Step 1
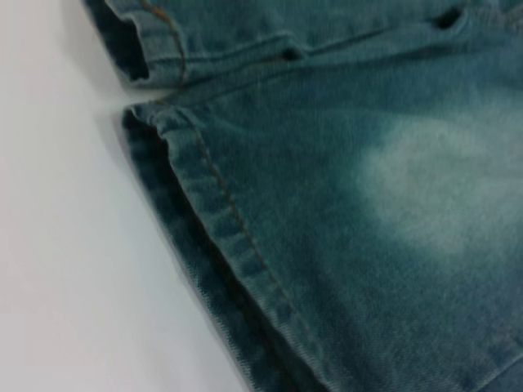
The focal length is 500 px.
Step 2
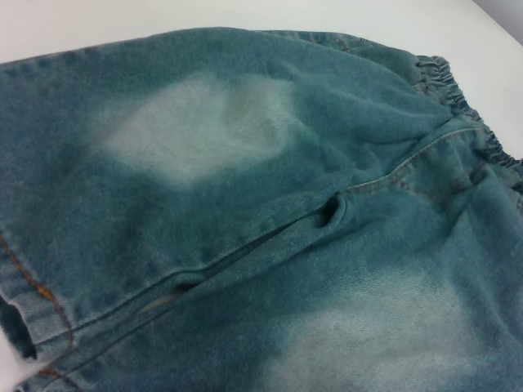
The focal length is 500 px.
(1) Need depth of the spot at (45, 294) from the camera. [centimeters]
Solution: ~22.4 cm
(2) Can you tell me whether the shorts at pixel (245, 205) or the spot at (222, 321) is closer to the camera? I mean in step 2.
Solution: The spot at (222, 321)
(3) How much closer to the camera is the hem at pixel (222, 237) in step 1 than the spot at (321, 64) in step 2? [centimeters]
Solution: 24.3 cm
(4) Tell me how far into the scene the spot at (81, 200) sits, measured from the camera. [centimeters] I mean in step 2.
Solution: ~26.7 cm
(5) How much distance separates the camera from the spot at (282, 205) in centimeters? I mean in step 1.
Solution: ~21.2 cm
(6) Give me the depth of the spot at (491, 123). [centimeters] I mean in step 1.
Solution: ~30.2 cm
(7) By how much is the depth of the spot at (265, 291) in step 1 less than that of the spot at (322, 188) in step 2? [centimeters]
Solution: 14.4 cm
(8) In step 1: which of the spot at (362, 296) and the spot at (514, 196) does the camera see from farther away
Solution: The spot at (514, 196)
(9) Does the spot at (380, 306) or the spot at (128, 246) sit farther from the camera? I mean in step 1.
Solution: The spot at (380, 306)
